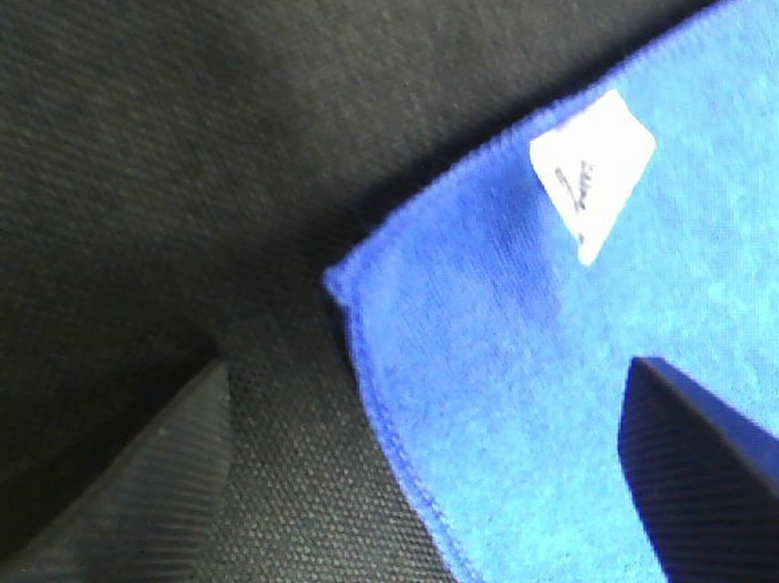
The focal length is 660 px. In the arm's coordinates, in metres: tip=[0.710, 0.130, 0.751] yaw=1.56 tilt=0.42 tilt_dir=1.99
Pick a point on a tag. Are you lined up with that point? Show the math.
Tag: pixel (590, 174)
Spot straight below the gripper: (394, 371)
Offset right in the image: about 0.047 m
Offset up in the image: about 0.040 m
Image right, in the arm's axes = (cos(yaw), sin(yaw)) = (cos(1.56), sin(1.56)) = (0.011, 1.000)
Image up, in the arm's axes = (-sin(yaw), cos(yaw)) = (-1.000, 0.011)
Move = offset right * image right + offset up * image up = 0.047 * (0.011, 1.000) + 0.040 * (-1.000, 0.011) = (-0.039, 0.047) m
New position = tip + move = (0.710, 0.130) + (-0.039, 0.047) = (0.671, 0.177) m
Length of the move = sqrt((-0.039)^2 + 0.047^2) = 0.061 m
Lined up (within 0.02 m)? 0.061 >= 0.02, so no
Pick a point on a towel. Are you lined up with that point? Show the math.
Towel: pixel (644, 276)
Spot straight below the gripper: (394, 371)
Offset right in the image: about 0.064 m
Offset up in the image: about 0.015 m
Image right, in the arm's axes = (cos(yaw), sin(yaw)) = (cos(1.56), sin(1.56)) = (0.011, 1.000)
Image up, in the arm's axes = (-sin(yaw), cos(yaw)) = (-1.000, 0.011)
Move = offset right * image right + offset up * image up = 0.064 * (0.011, 1.000) + 0.015 * (-1.000, 0.011) = (-0.014, 0.064) m
New position = tip + move = (0.710, 0.130) + (-0.014, 0.064) = (0.696, 0.194) m
Length of the move = sqrt((-0.014)^2 + 0.064^2) = 0.066 m
Lined up (within 0.02 m)? 0.066 >= 0.02, so no
